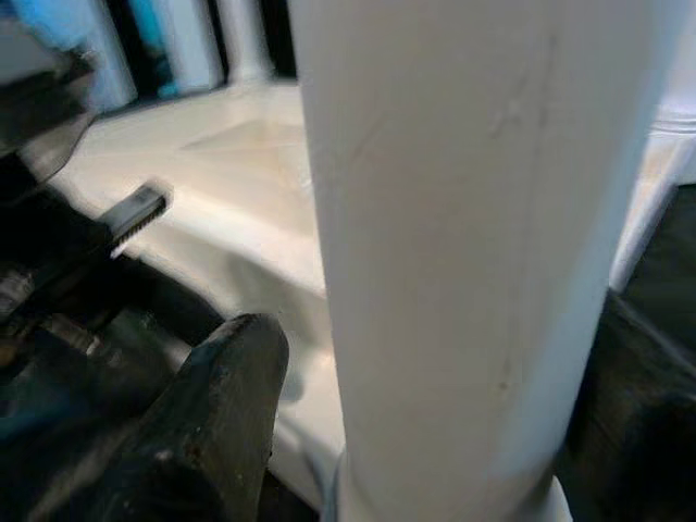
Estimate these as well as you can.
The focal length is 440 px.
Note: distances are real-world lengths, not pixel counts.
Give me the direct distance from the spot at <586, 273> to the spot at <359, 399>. Close to 3.7 centimeters.
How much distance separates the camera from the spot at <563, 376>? 6.4 centimeters, roughly.
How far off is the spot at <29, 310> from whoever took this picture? 12.1 centimeters from the camera.
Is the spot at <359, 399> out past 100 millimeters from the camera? no
